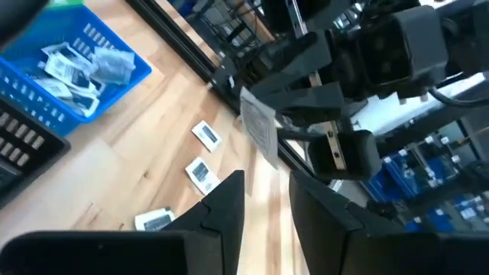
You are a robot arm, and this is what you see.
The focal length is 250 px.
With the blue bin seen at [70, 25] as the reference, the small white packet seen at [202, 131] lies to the right in the picture.
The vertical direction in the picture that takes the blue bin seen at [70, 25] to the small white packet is down.
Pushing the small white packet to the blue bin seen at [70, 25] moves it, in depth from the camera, closer
